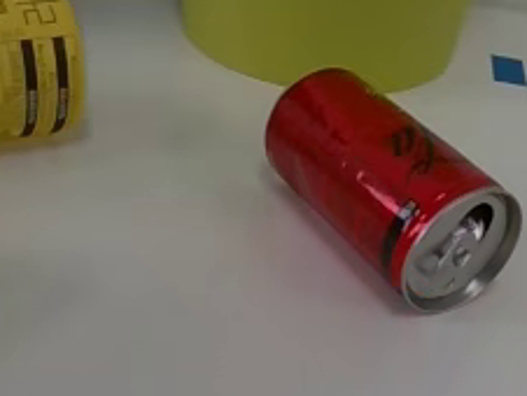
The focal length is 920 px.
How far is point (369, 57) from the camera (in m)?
0.471
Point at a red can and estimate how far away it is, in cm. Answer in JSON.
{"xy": [390, 187], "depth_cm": 32.4}
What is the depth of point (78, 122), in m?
0.425
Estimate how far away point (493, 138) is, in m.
0.459
